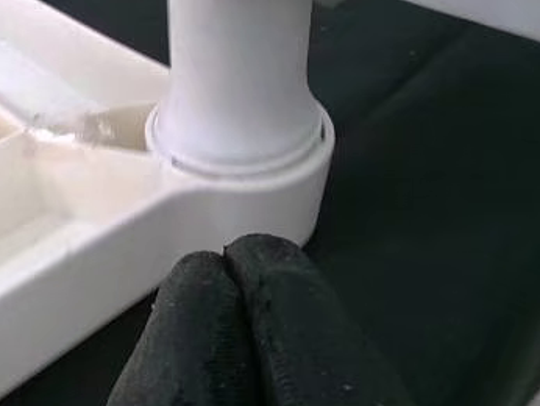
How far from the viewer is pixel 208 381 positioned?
6.2cm

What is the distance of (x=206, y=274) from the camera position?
8.2 centimetres

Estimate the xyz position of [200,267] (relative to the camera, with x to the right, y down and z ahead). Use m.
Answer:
(-0.009, 0.009, 0.085)

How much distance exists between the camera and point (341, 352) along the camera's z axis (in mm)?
66

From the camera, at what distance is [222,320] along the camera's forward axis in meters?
0.070

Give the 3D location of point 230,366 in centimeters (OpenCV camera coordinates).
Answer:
(-0.4, 1.7, 6.4)

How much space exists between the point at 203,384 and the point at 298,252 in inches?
1.33

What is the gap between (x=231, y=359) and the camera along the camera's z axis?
0.213 ft

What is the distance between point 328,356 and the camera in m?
0.065

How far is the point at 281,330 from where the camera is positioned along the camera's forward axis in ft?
0.220

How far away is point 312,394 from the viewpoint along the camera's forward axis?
6.0cm

